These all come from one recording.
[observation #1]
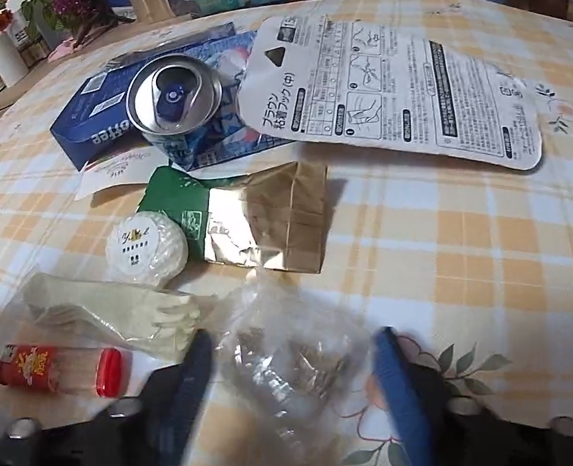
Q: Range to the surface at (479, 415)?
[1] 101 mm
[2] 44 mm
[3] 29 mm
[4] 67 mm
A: 4
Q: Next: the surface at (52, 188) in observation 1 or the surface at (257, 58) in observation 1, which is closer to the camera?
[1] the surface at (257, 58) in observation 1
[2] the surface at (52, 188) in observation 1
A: 1
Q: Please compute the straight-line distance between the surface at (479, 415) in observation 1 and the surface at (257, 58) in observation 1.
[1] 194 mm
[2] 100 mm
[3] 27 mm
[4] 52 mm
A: 1
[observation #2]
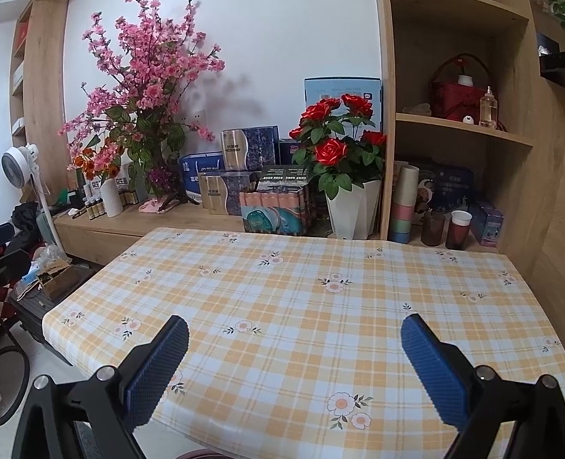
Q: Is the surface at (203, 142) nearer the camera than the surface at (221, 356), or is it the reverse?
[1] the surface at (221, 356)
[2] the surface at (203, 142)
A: 1
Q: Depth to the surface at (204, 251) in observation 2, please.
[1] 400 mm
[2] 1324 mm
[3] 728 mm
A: 3
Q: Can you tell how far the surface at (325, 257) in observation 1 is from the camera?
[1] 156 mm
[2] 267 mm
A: 1
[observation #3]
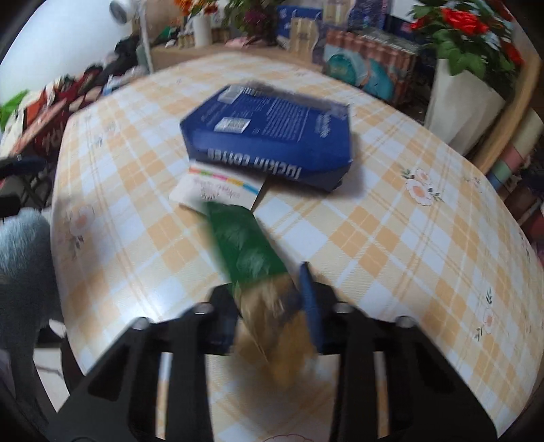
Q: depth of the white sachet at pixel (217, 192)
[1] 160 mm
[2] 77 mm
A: 1
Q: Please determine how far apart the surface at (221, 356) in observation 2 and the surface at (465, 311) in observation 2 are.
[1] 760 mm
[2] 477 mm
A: 2
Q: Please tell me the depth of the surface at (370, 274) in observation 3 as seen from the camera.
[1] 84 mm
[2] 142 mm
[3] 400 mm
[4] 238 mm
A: 2
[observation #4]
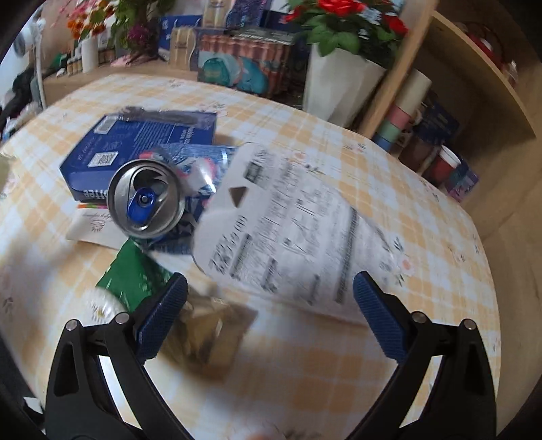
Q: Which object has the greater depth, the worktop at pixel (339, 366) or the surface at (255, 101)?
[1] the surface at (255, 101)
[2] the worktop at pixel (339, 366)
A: 1
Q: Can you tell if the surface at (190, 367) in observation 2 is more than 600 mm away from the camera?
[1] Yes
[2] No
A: 2
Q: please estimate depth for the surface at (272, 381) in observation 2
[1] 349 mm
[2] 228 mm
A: 1
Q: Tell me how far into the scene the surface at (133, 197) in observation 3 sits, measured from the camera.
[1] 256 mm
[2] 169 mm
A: 2
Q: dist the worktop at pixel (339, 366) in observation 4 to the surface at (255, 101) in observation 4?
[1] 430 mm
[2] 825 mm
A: 1
